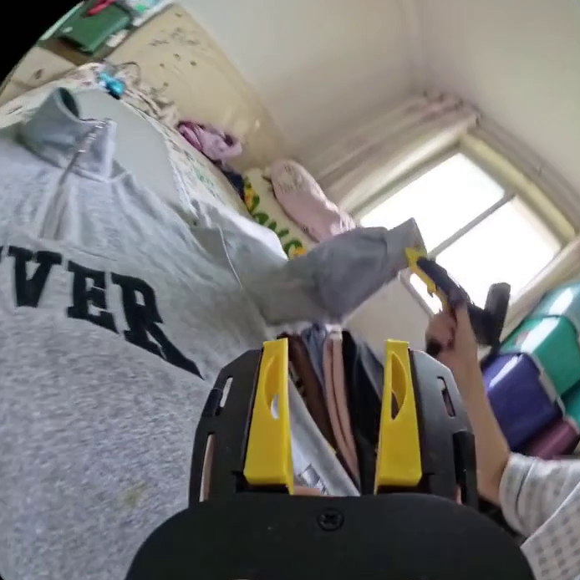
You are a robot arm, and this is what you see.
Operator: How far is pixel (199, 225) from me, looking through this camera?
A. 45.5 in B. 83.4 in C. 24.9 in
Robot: C
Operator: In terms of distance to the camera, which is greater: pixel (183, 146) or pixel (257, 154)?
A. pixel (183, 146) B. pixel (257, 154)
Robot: B
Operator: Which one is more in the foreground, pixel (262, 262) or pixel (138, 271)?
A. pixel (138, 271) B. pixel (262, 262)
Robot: A
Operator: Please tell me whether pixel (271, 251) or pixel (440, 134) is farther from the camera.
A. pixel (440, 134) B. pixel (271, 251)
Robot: A
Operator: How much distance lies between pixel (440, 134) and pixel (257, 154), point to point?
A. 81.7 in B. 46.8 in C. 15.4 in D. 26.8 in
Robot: A
